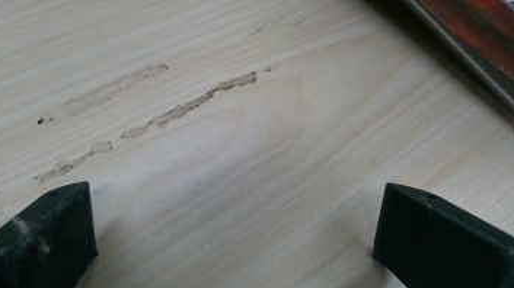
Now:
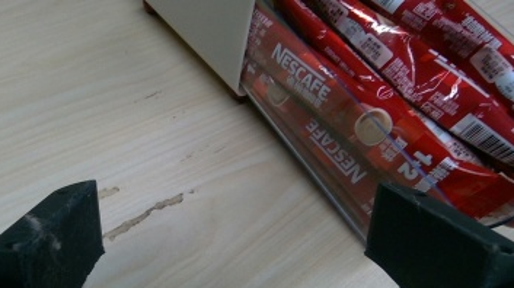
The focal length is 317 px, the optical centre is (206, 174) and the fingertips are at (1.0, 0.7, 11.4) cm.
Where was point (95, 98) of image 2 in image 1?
out of view
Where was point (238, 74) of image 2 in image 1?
out of view
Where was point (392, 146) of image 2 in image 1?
out of view
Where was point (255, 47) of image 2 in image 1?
out of view
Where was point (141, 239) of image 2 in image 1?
[204, 125]
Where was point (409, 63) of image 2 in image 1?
out of view
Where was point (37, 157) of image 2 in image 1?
[58, 32]
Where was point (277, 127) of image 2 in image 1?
out of view
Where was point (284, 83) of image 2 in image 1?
out of view
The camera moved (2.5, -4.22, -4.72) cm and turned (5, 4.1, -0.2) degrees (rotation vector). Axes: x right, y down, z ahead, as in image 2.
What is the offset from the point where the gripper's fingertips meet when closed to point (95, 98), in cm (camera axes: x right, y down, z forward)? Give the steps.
Same point in image 1: out of view, so can't triangulate
Depth by eye ≈ 21.9 cm
Right of the camera = (x − centre x) × depth / focal length = (95 − 206) × 21.9 / 317 = -7.7 cm
Down from the camera = (y − centre y) × depth / focal length = (98 − 174) × 21.9 / 317 = -5.3 cm
Offset = (right, down, depth) − fingertips = (-7.7, -5.3, 21.9) − (1.0, 0.7, 11.4) = (-8.7, -6.0, 10.5) cm
Between the fingers? no
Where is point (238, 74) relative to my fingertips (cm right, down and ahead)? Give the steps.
Same point in image 1: out of view, so can't triangulate
Depth by eye ≈ 19.1 cm
Right of the camera = (x − centre x) × depth / focal length = (238 − 206) × 19.1 / 317 = 1.9 cm
Down from the camera = (y − centre y) × depth / focal length = (74 − 174) × 19.1 / 317 = -6.0 cm
Offset = (right, down, depth) − fingertips = (1.9, -6.0, 19.1) − (1.0, 0.7, 11.4) = (0.9, -6.7, 7.7) cm
Between the fingers? no
